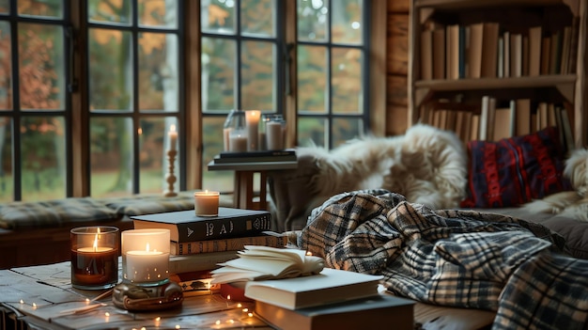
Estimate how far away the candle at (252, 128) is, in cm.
312.7
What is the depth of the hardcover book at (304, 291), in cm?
121.6
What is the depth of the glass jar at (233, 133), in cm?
319.1
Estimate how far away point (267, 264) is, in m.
1.314
